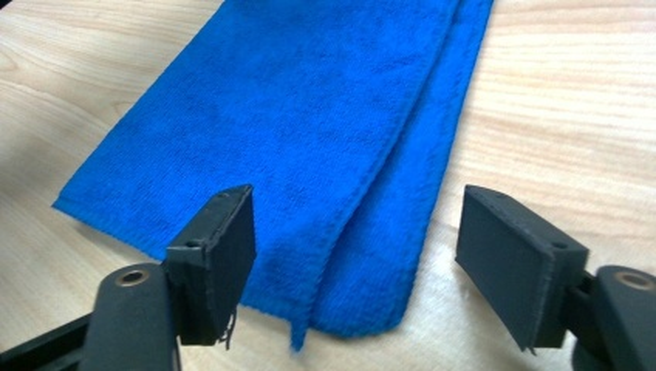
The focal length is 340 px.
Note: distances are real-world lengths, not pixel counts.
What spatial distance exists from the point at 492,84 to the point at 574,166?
4.7 centimetres

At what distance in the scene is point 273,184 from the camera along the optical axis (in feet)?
0.430

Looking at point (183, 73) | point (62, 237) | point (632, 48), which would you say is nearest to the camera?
point (632, 48)

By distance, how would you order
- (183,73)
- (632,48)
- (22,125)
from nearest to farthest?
1. (632,48)
2. (183,73)
3. (22,125)

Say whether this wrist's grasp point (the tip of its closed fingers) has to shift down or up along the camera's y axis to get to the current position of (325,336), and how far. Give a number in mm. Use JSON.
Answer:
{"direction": "down", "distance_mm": 42}

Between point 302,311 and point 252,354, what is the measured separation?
22 millimetres

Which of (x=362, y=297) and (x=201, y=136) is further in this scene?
(x=201, y=136)

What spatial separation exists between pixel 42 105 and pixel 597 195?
0.314m

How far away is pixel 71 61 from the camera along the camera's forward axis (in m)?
0.252

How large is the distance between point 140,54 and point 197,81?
7.6cm

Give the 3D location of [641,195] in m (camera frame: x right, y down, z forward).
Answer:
(0.099, 0.003, 0.106)

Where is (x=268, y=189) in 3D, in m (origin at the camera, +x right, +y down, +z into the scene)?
(-0.023, 0.002, 0.130)

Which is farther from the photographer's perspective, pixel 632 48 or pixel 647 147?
pixel 632 48

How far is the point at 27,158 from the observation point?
0.203m

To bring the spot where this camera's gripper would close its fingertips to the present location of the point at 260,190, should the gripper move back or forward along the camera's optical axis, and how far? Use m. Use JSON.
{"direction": "forward", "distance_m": 0.019}

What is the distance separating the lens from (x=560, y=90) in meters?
0.132

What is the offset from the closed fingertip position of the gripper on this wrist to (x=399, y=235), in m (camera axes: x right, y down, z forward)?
(0.016, 0.011, 0.003)

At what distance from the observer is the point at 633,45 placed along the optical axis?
13.4 centimetres

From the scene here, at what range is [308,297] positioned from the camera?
10.2cm

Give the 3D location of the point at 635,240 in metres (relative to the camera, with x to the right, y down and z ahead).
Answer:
(0.092, 0.017, 0.100)

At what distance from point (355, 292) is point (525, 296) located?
0.180 ft

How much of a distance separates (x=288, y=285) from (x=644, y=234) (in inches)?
4.22

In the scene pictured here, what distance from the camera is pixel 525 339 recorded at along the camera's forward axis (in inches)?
2.66

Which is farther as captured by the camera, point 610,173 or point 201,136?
point 201,136

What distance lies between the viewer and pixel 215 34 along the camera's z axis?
0.207m

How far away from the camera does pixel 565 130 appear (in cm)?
12.3

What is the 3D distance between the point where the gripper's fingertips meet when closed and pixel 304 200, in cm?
1.8
